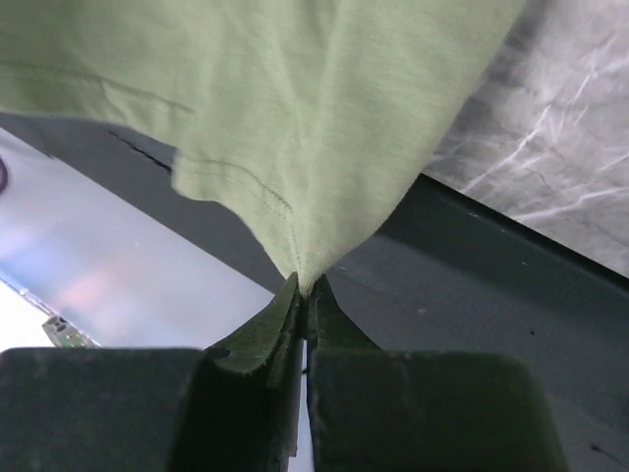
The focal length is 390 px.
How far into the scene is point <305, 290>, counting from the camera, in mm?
The depth is 124 mm.
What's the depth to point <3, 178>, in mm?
Depth: 356 mm.
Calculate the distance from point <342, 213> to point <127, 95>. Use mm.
Somewhere around 131 mm.
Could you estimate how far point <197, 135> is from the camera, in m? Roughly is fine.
About 0.18 m.
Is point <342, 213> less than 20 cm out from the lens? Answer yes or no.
Yes.
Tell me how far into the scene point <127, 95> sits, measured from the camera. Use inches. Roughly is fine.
It's 7 in away.
